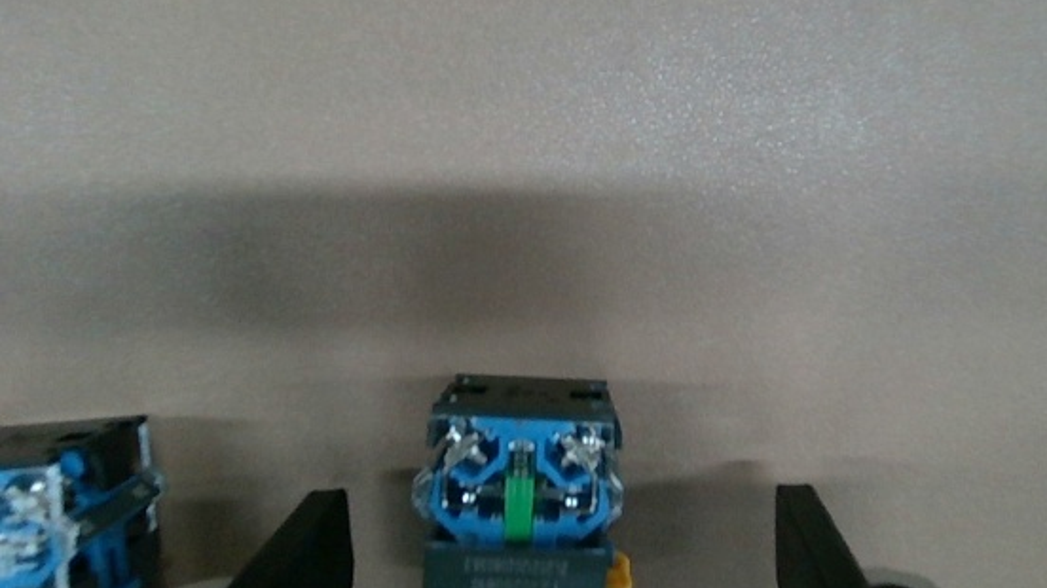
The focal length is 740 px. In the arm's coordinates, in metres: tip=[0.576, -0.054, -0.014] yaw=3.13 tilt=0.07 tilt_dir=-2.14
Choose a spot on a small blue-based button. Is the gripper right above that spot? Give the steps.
Small blue-based button: at (516, 505)
Spot straight below the gripper: (563, 501)
Gap right in the image ≈ -0.008 m
Gap up in the image ≈ 0.011 m
Image right, in the arm's axes = (cos(yaw), sin(yaw)) = (cos(3.13), sin(3.13)) = (-1.000, 0.012)
Image up, in the arm's axes = (-sin(yaw), cos(yaw)) = (-0.012, -1.000)
Move = gap right · image right + gap up · image up = -0.008 · (-1.000, 0.012) + 0.011 · (-0.012, -1.000) = (0.008, -0.011) m
Target = tip + move = (0.576, -0.054) + (0.008, -0.011) = (0.584, -0.065) m
Distance to move = √(0.008² + (-0.011)²) = 0.014 m
Lined up (within 0.02 m)? 0.014 < 0.02, so yes
